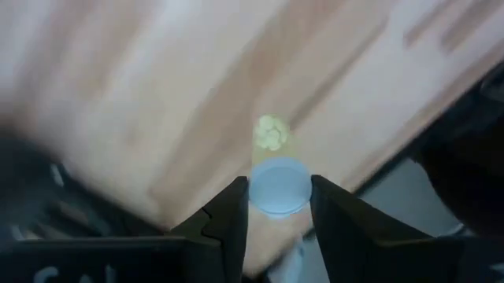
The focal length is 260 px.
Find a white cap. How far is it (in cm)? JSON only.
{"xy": [280, 179], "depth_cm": 10.0}
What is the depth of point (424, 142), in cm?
33.1
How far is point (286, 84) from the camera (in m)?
0.288
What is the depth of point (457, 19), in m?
0.274
